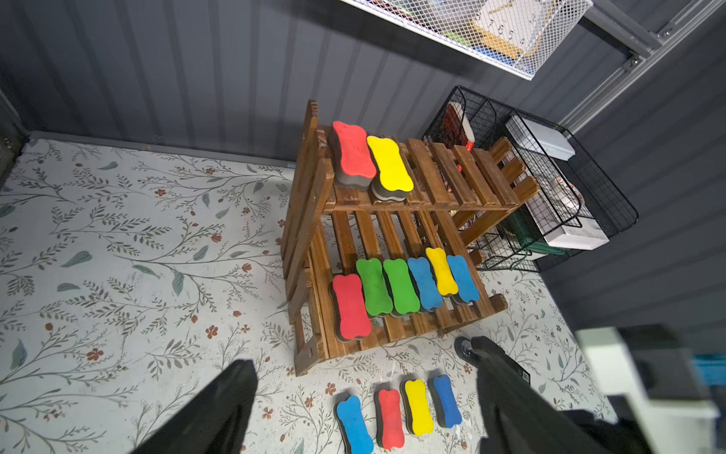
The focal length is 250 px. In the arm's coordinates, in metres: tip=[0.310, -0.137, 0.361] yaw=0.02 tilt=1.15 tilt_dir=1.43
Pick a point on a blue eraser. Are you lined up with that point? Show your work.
Blue eraser: pixel (419, 265)
Spot straight below the gripper: (279, 417)
Error right in the image ≈ 0.147 m
Error up in the image ≈ 0.159 m
Image right, in the arm's axes = (cos(yaw), sin(yaw)) = (cos(0.02), sin(0.02)) = (1.000, 0.020)
Image up, in the arm's axes = (-sin(yaw), cos(yaw)) = (-0.020, 1.000)
Move = error right * image right + error up * image up = 0.147 * (1.000, 0.020) + 0.159 * (-0.020, 1.000) = (0.144, 0.162) m
Target = tip + move = (0.310, -0.137) + (0.144, 0.162) = (0.454, 0.025) m
Distance to move = sqrt(0.144^2 + 0.162^2) = 0.217 m
Lined up (within 0.02 m)? 0.217 >= 0.02, so no
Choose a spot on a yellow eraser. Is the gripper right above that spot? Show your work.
Yellow eraser: pixel (447, 286)
Spot straight below the gripper: (279, 417)
Error right in the image ≈ 0.190 m
Error up in the image ≈ 0.138 m
Image right, in the arm's axes = (cos(yaw), sin(yaw)) = (cos(0.02), sin(0.02)) = (1.000, 0.020)
Image up, in the arm's axes = (-sin(yaw), cos(yaw)) = (-0.020, 1.000)
Move = error right * image right + error up * image up = 0.190 * (1.000, 0.020) + 0.138 * (-0.020, 1.000) = (0.187, 0.142) m
Target = tip + move = (0.310, -0.137) + (0.187, 0.142) = (0.497, 0.005) m
Distance to move = sqrt(0.187^2 + 0.142^2) = 0.235 m
Lined up (within 0.02 m)? 0.235 >= 0.02, so no
